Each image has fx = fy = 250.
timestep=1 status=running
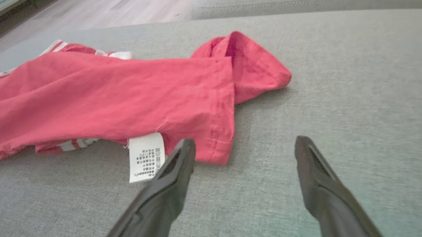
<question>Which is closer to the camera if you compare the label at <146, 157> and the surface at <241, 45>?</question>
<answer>The label at <146, 157>.</answer>
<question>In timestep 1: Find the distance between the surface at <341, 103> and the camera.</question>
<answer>0.19 m.</answer>
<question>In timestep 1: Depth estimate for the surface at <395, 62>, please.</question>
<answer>0.21 m.</answer>
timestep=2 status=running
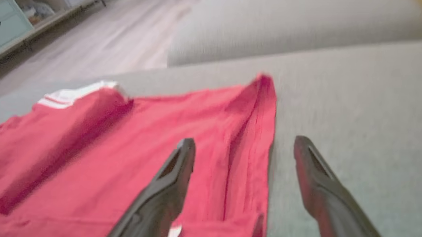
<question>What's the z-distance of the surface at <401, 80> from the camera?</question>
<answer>0.22 m.</answer>
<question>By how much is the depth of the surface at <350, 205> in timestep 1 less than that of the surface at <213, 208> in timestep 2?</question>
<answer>0.10 m.</answer>
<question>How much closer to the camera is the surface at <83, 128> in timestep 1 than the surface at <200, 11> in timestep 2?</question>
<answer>0.45 m.</answer>
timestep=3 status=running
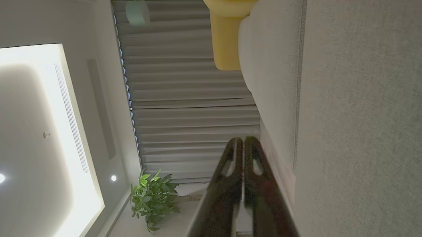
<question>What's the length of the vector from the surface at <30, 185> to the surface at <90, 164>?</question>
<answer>0.83 m.</answer>
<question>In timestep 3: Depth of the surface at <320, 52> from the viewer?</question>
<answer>0.28 m.</answer>
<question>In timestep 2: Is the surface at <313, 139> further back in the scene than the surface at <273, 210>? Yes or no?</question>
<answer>Yes.</answer>
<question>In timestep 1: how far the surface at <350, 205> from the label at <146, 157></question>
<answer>0.14 m.</answer>
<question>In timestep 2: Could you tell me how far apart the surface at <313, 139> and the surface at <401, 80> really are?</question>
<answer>0.12 m.</answer>
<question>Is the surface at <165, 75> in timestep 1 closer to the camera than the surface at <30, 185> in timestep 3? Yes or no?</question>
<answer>Yes.</answer>
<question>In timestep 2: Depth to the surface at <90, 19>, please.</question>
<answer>2.61 m.</answer>
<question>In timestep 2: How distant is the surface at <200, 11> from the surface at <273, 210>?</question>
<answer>0.60 m.</answer>
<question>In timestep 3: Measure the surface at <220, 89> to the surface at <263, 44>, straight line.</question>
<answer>3.01 m.</answer>
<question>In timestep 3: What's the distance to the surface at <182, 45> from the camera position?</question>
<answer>3.70 m.</answer>
